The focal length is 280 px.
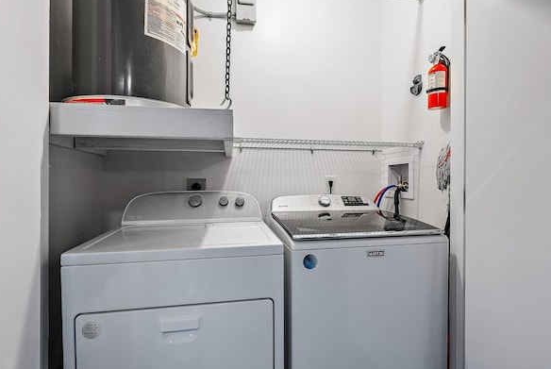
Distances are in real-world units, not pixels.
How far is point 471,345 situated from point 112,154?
203cm

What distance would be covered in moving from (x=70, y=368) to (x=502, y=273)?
4.94 ft

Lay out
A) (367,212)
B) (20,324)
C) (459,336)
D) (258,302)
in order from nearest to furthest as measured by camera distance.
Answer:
(20,324) < (258,302) < (459,336) < (367,212)

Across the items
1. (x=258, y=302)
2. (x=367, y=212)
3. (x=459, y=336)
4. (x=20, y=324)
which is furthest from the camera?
(x=367, y=212)

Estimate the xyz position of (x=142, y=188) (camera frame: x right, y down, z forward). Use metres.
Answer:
(-0.82, 0.02, 1.73)

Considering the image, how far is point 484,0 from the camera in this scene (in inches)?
44.2

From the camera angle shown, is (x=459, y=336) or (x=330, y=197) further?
(x=330, y=197)

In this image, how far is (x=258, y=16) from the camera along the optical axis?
1.88 meters

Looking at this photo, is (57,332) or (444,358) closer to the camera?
(57,332)

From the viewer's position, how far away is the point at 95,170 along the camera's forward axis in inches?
61.1

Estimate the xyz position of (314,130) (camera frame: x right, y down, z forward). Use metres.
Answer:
(0.28, -0.38, 1.98)

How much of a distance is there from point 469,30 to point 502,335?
1.20 m

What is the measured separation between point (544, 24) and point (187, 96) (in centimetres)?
125

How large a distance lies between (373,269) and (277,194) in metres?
0.90

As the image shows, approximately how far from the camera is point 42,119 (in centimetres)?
84

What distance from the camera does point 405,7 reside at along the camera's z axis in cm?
184

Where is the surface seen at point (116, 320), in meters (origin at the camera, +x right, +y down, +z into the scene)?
(-0.50, 0.42, 0.88)

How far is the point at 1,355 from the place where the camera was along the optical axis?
0.65 meters

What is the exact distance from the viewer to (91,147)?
122 centimetres

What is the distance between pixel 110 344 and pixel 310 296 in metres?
0.68

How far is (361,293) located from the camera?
44.4 inches

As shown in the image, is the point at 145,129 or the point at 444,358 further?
the point at 444,358

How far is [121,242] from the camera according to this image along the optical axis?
1.05 m
